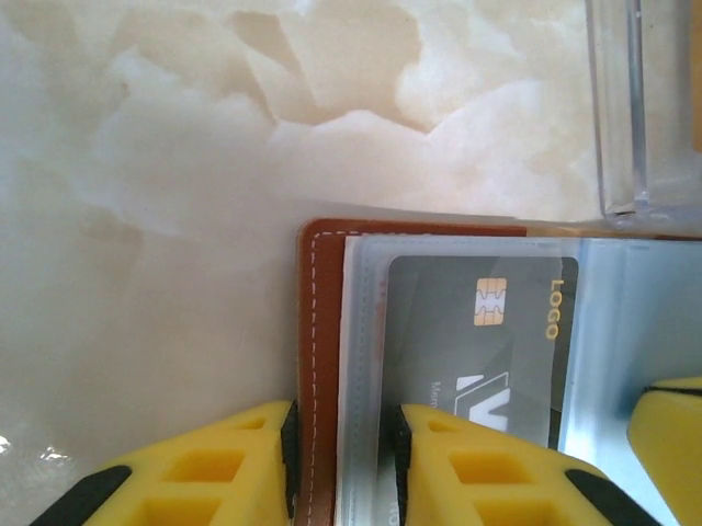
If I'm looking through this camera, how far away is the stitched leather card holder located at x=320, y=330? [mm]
89mm, roughly.
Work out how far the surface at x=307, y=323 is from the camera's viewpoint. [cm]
I'd estimate 8.9cm.
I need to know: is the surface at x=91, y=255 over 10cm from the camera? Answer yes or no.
No.
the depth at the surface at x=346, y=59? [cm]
I'd estimate 8.9cm.
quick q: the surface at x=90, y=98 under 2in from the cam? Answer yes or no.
No.
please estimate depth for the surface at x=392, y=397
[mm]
Approximately 96mm.
